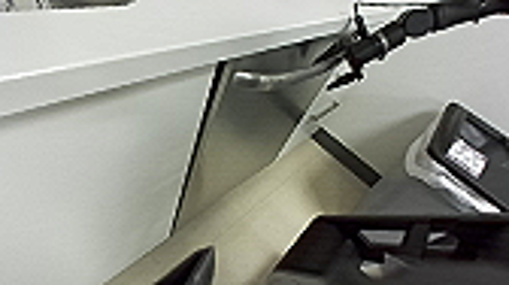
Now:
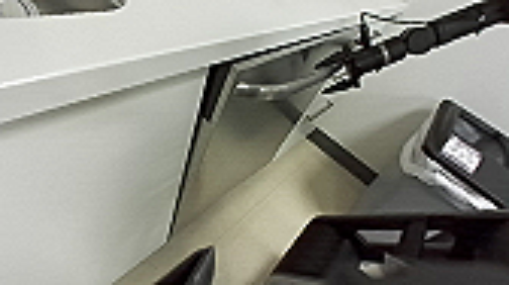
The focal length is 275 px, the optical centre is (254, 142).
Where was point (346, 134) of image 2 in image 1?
[351, 135]
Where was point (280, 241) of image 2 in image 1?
[282, 238]
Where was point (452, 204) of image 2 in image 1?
[456, 207]
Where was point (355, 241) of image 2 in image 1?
[358, 240]
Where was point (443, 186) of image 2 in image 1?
[447, 189]
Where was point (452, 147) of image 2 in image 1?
[458, 150]
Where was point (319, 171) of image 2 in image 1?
[322, 171]
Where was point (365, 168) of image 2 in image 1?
[367, 168]
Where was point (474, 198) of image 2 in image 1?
[477, 201]
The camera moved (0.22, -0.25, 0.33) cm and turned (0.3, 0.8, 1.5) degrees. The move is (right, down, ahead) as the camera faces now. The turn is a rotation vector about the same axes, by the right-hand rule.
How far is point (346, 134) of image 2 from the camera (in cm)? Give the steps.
Same point in image 1: (351, 135)
Lens distortion: small
Corrected for the turn = (351, 135) rotated by (-0.3, -0.8, -1.5) degrees = (346, 134)
Parallax in x = 346 - 346 = 0 px, too small to triangulate
Estimated depth ~ 160.2 cm
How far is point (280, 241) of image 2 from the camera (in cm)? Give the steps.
Same point in image 1: (282, 238)
Lens distortion: small
Corrected for the turn = (282, 238) rotated by (-0.3, -0.8, -1.5) degrees = (281, 239)
Parallax in y = 239 - 241 = -2 px, too small to triangulate
Estimated depth ~ 121.9 cm
